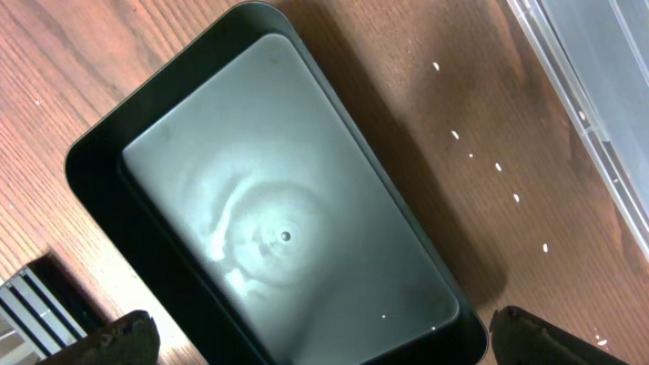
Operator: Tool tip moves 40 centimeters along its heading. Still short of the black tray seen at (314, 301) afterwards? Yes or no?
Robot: no
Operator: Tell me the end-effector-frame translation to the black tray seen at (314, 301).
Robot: 0.5 centimeters left / 12.5 centimeters down / 15.1 centimeters forward
